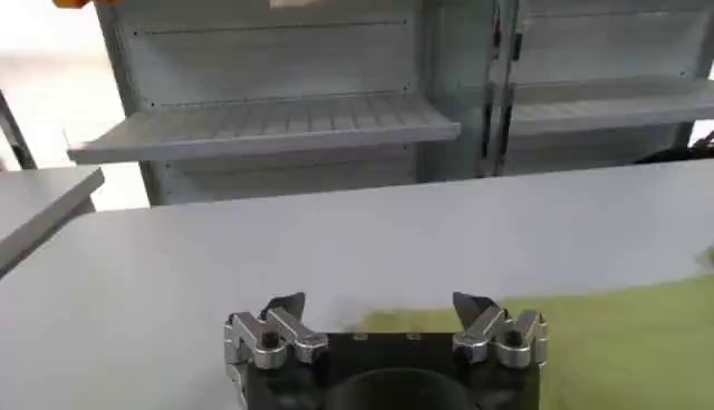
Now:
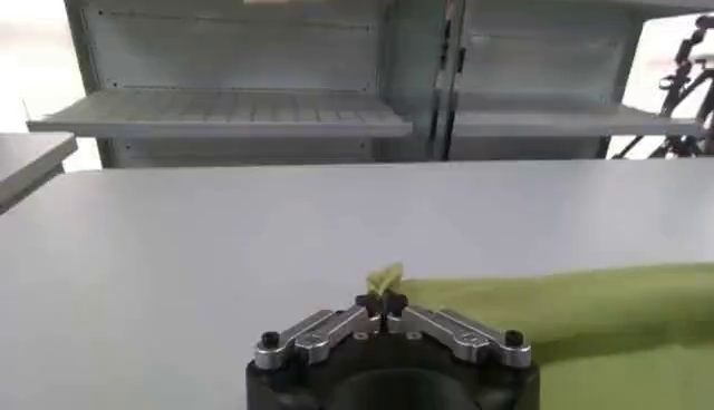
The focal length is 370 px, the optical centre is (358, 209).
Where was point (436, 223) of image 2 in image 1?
[518, 270]
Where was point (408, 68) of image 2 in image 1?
[454, 63]
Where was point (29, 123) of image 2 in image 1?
[69, 151]
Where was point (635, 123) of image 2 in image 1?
out of view
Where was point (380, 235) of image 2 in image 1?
[447, 294]
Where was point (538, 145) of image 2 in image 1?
[603, 135]
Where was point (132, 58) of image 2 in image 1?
[167, 76]
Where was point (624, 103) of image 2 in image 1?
[710, 79]
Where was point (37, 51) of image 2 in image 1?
[83, 78]
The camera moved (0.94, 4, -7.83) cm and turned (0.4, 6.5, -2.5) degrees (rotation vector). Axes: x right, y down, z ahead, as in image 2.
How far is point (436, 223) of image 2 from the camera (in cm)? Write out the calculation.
Same point in image 1: (518, 270)
Lens distortion: small
Without the rotation = (518, 270) rotated by (-0.4, -6.5, 2.5) degrees = (468, 276)
Shift in y = 276 - 223 = 53 px
Pixels from centre = 276 - 209 = 67 px
Depth = (focal length * move down - pixels from centre * move ahead) / shift = (370 * 4 - 67 * (-7.83)) / 53 = (1480 - (-524.61)) / 53 = 2004.61 / 53 = 37.8 cm
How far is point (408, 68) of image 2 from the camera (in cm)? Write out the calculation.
Same point in image 1: (454, 63)
Lens distortion: small
Without the rotation = (454, 63) rotated by (-0.4, -6.5, 2.5) degrees = (416, 73)
Shift in x = 416 - 408 = 8 px, too small to triangulate
Depth by eye ~ 101.2 cm
